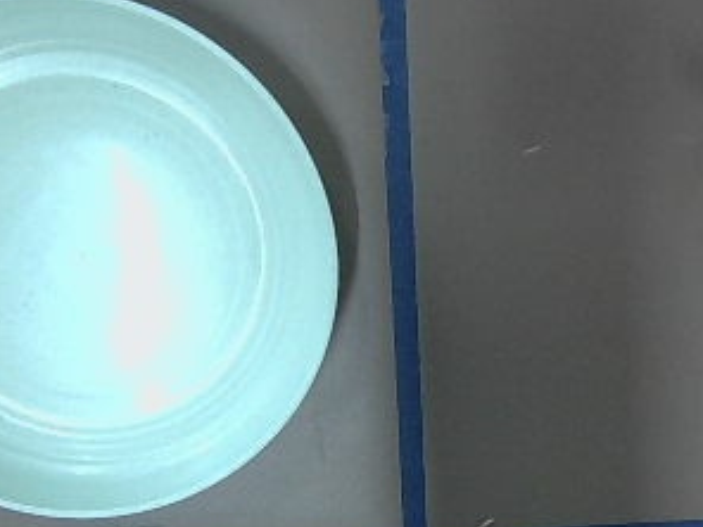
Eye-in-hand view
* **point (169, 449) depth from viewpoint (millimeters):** 448
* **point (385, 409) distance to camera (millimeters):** 454
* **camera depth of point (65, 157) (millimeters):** 428
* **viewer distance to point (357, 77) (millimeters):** 421
